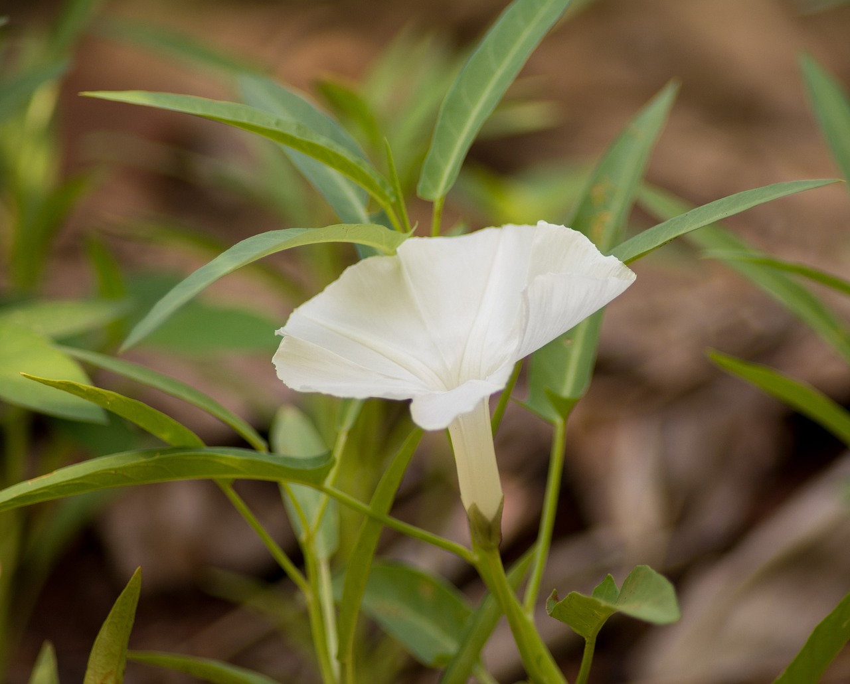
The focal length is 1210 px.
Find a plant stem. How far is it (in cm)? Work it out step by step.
Location: (546, 515)
Opposite edges: (530, 615), (564, 418)
Apparent size = sqrt((564 - 530)^2 + (615 - 418)^2) = 200 px
Real size: about 3.1 cm
Distance = focal length * real size / apparent size = 1210 * 3.1 / 200 = 18.8 cm
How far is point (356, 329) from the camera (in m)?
0.154
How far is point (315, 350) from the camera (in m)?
0.153
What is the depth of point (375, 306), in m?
0.154
